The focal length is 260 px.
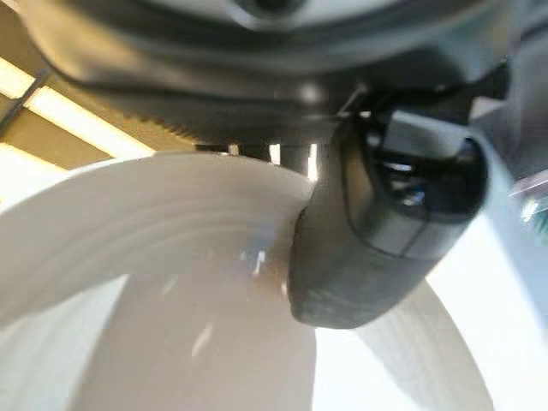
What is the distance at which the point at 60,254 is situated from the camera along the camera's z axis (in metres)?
0.101

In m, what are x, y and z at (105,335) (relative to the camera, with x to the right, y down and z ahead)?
(-0.070, 0.047, 0.103)

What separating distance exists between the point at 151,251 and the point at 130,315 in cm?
2.7

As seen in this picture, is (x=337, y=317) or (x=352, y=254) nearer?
(x=352, y=254)

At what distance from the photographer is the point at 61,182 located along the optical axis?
97 millimetres

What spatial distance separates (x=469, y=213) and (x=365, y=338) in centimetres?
7.9

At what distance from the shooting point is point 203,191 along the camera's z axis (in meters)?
0.101

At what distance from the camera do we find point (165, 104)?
0.072m

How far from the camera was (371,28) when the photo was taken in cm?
4.4

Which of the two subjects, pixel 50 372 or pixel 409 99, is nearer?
pixel 409 99

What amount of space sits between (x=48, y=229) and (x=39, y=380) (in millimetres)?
53

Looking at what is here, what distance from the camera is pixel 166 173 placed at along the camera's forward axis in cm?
9.6

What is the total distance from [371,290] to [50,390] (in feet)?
0.380

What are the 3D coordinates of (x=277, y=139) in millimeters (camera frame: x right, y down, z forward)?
(-2, -24, 80)

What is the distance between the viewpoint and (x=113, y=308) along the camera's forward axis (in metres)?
0.105

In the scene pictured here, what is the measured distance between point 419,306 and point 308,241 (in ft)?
0.228

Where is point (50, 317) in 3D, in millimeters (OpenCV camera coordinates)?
(-85, 37, 95)

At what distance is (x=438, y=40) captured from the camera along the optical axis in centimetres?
4.6

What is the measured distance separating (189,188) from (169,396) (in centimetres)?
8.3

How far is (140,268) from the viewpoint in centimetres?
10.8

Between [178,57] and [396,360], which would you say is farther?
[396,360]
